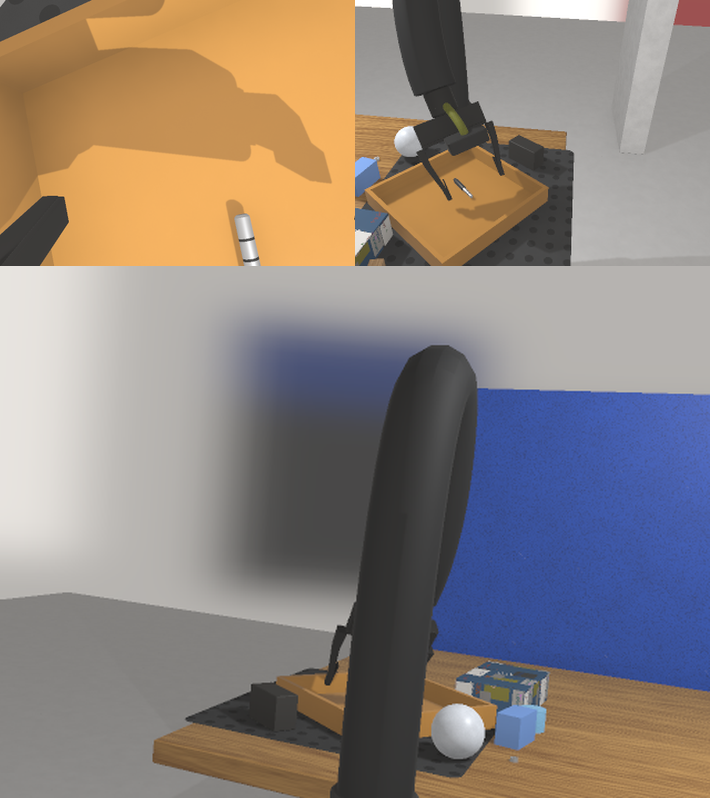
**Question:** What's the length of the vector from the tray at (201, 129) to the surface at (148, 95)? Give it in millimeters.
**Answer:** 32 mm

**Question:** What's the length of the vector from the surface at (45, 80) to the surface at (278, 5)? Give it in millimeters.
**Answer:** 126 mm

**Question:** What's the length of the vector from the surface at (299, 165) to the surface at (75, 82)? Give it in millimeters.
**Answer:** 119 mm

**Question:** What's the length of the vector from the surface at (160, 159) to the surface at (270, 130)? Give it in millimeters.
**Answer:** 52 mm

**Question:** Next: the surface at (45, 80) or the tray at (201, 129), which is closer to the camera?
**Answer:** the tray at (201, 129)

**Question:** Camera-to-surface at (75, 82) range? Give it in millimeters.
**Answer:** 148 mm

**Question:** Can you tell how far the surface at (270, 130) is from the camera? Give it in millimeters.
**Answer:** 119 mm

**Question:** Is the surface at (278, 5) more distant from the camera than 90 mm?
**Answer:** yes

